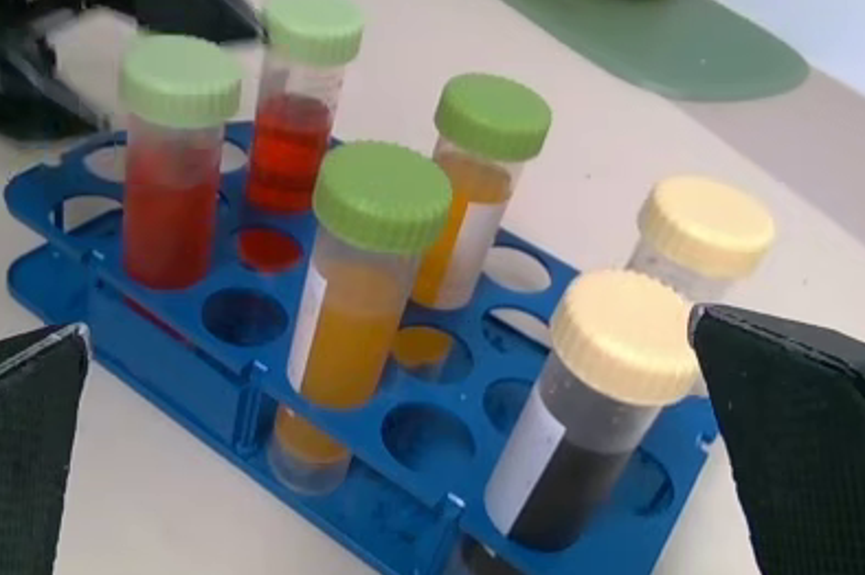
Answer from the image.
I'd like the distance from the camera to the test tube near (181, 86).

Roughly 228 mm

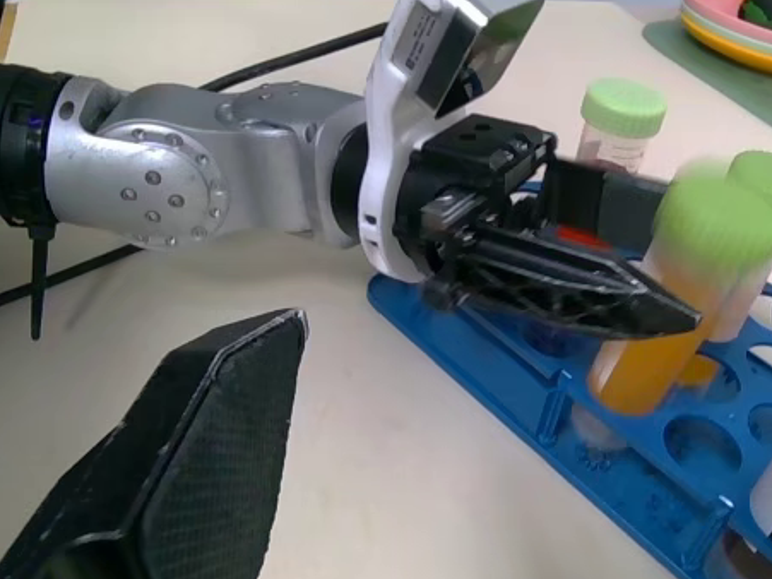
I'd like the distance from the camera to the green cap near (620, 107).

Roughly 264 mm

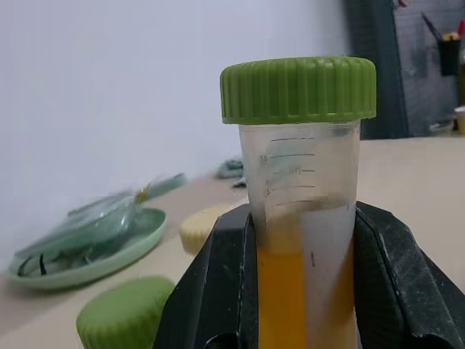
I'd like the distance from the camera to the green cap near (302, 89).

Roughly 71 mm

